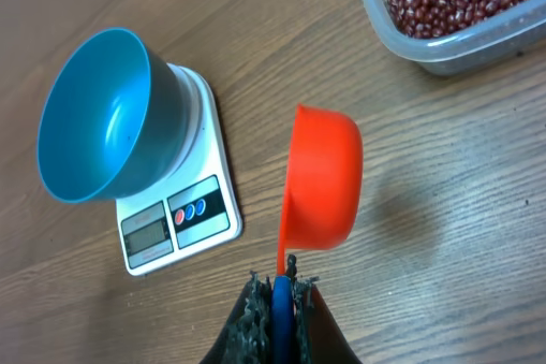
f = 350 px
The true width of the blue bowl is 16.4 centimetres.
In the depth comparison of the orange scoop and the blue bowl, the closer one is the orange scoop.
